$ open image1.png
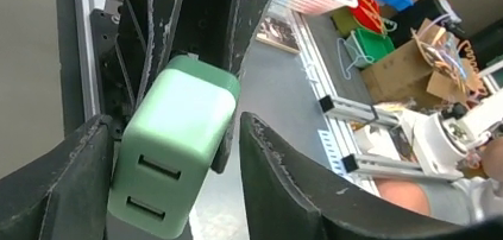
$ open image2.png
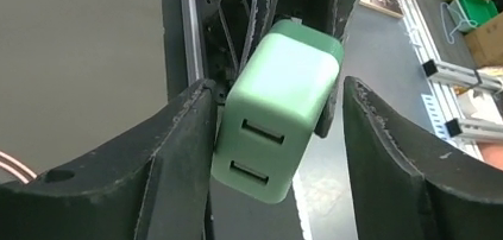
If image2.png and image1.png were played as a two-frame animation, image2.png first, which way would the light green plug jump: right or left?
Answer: left
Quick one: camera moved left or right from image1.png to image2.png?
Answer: left
